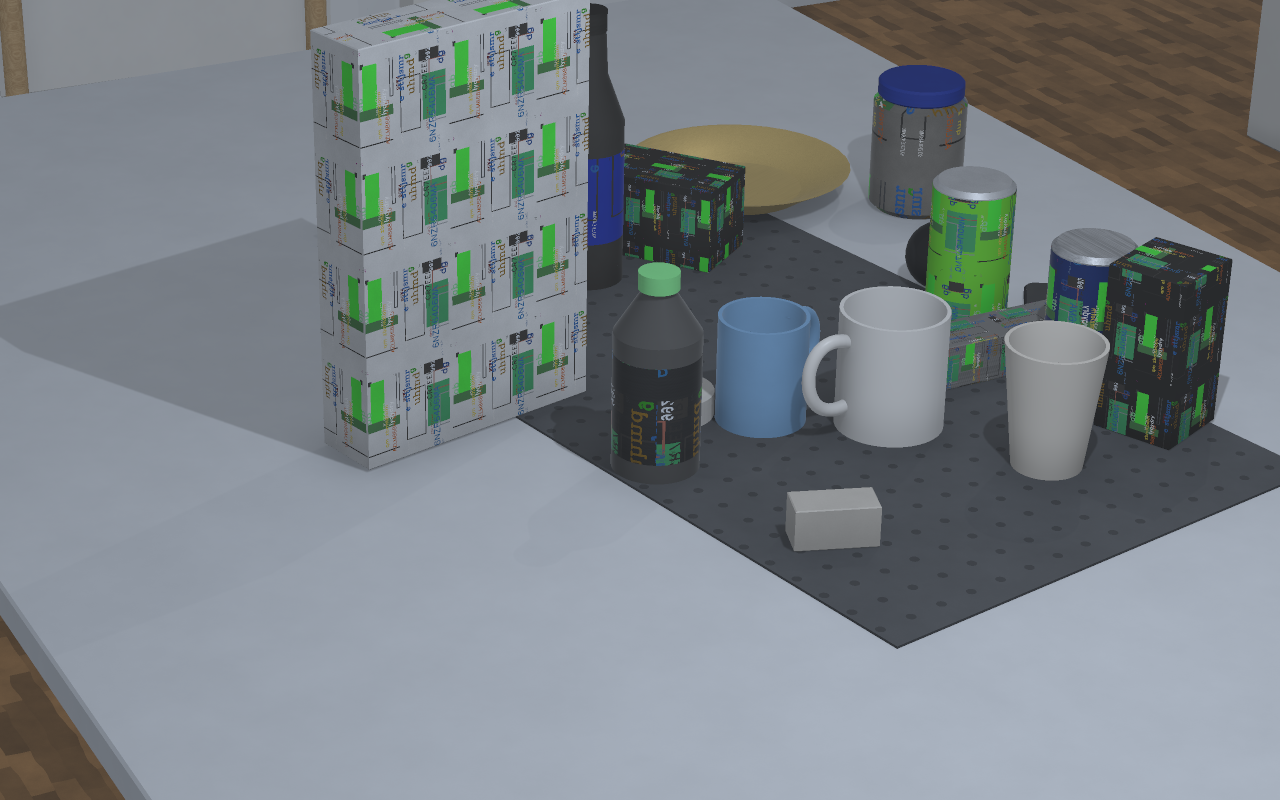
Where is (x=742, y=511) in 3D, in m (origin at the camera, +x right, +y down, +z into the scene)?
(0.072, 0.078, 1.990)

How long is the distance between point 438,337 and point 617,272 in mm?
333

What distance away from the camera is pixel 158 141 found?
8.602 ft

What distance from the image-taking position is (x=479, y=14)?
196.8cm

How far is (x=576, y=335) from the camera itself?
2.130 m

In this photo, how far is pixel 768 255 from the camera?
7.878ft

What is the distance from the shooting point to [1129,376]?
6.843 ft

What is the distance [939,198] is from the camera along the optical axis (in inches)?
87.59

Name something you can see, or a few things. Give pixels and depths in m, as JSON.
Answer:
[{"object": "mug", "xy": [886, 367], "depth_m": 2.055}, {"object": "cup", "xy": [1052, 395], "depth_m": 2.002}]

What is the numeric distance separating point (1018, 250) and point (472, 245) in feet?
1.956

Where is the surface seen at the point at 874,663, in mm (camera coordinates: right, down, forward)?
(150, 168, 1813)

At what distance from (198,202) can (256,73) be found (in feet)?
1.108

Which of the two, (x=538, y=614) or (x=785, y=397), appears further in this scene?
(x=785, y=397)

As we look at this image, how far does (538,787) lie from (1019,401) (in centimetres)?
52.6

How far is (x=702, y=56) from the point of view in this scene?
2863 millimetres

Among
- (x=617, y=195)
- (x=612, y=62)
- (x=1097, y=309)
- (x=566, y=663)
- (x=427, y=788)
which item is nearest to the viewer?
(x=427, y=788)

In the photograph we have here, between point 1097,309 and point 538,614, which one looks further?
point 1097,309

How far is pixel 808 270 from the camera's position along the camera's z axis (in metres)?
2.374
